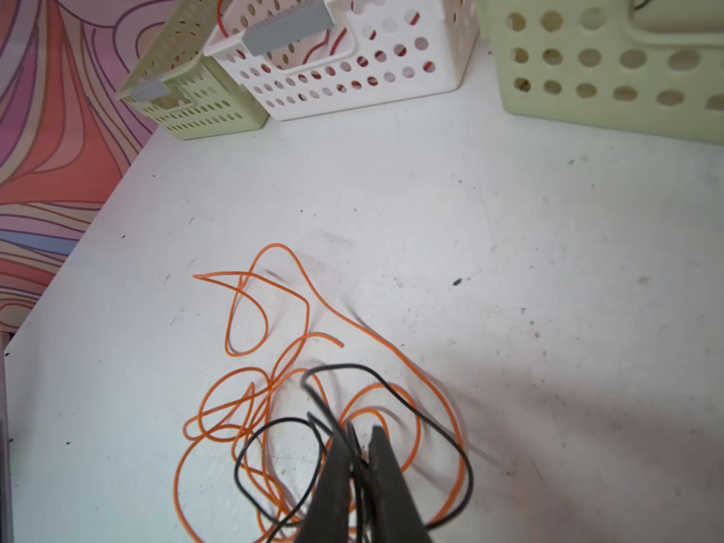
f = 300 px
Which lies at the greater depth: pixel (500, 123) or pixel (540, 377)? Pixel (500, 123).
Let me know the depth of pixel (97, 123). 0.513m.
how much further is pixel (77, 205) than pixel (696, 326) from the cam 0.412m.
How far does the camera sit from pixel (303, 416)? 0.168m.
Not the pixel distance, the real one: how far is pixel (540, 377) from pixel (500, 123)? 0.137m.
Give me the range from the camera to pixel (497, 336). 0.138m.
